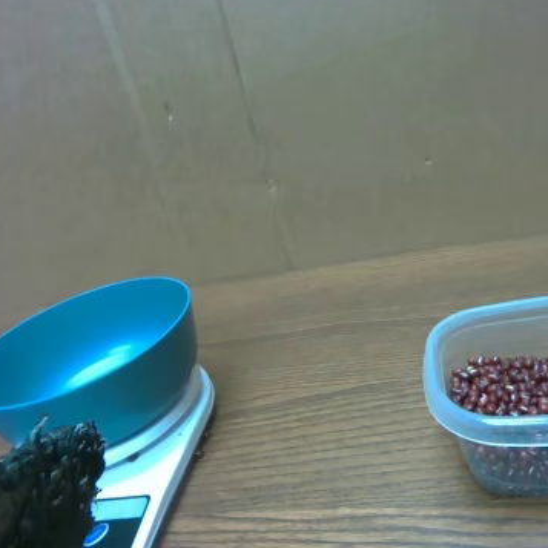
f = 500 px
Splitting the image down the middle and listing items per half, on which half's list, left or right, does the white scale near (148, 462) not appear? Answer: right
For someone standing behind the camera and looking the same way, is the white scale near (148, 462) to their right or left? Answer: left
If the camera swivels sideways, in which direction, left or right, is the blue bowl near (94, 361) lost before it is ever centred? Answer: right
